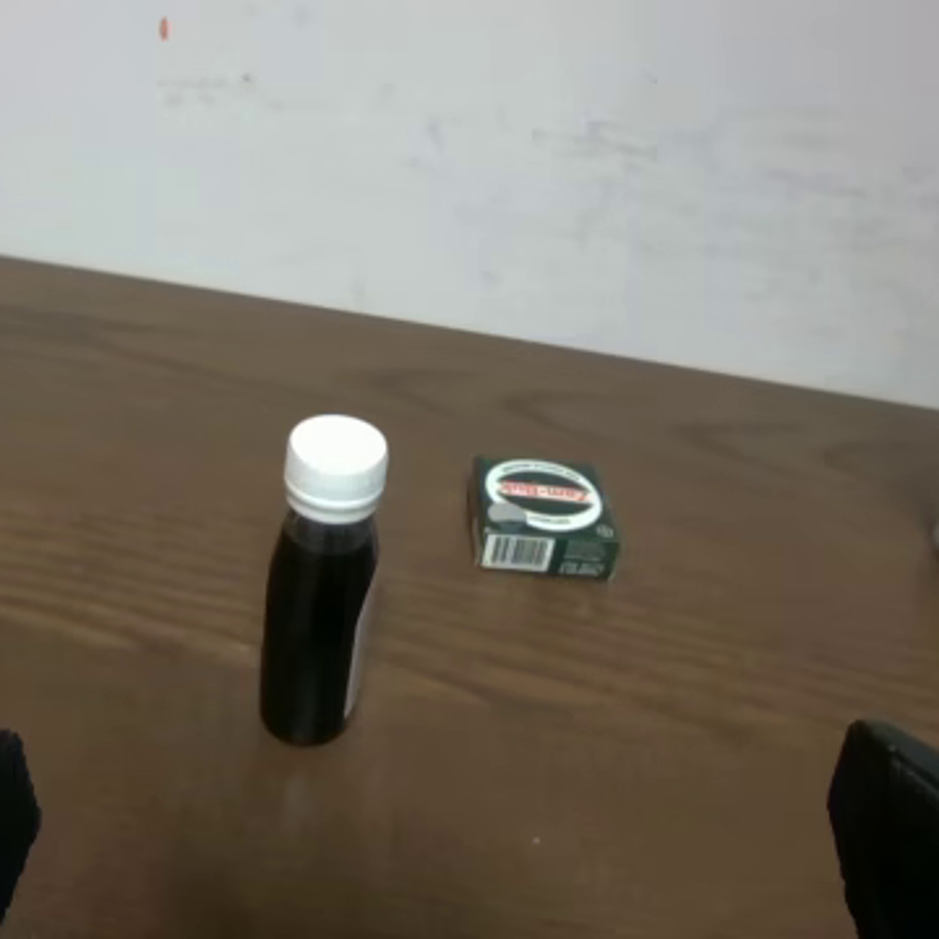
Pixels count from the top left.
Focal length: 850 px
is the small dark green box located at (543, 522) left of the jaws
Reply YES or NO.
NO.
how far sideways is the small black bottle located at (322, 572) from the tool tip
Give it in cm.
2.7 centimeters to the left.
How far forward must the end effector still travel before its fingertips draw even with the small dark green box located at (543, 522), in cm?
26.1 centimeters.
